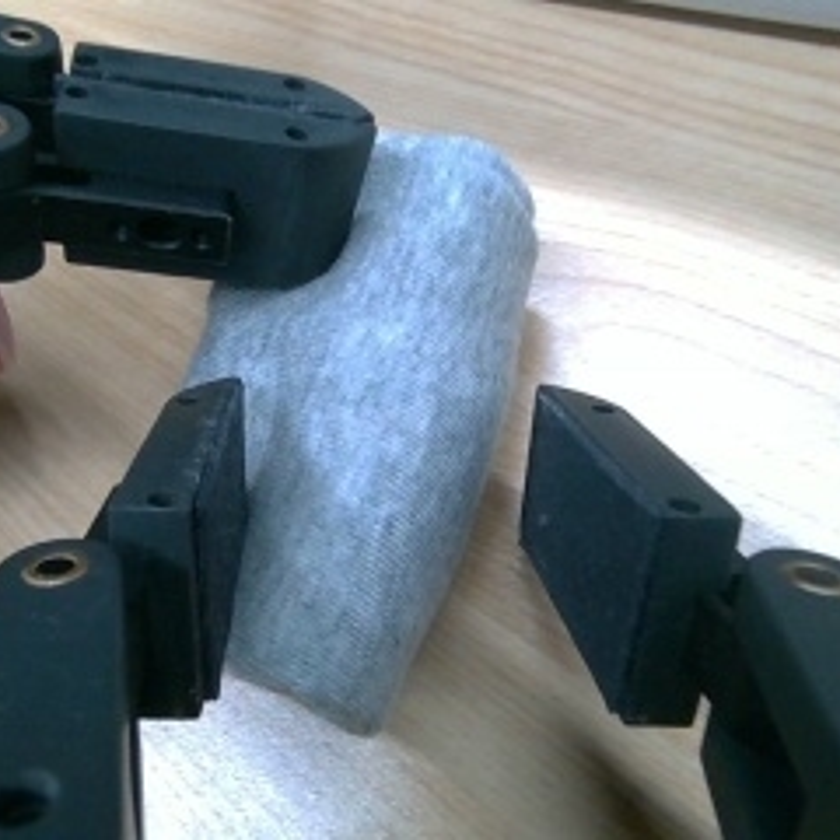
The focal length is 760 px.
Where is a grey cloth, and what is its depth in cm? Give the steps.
Location: (369, 355)
Edges: (264, 683), (420, 137)
Span in the image = √((420 - 264)² + (683 - 137)²) = 568 px
Real span ≈ 7.1 cm
Distance from the camera = focal length × real span / span in the image = 760 × 7.1 / 568 = 9.5 cm
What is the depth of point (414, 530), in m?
0.086
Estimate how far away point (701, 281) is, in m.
0.122
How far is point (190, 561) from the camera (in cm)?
6.7
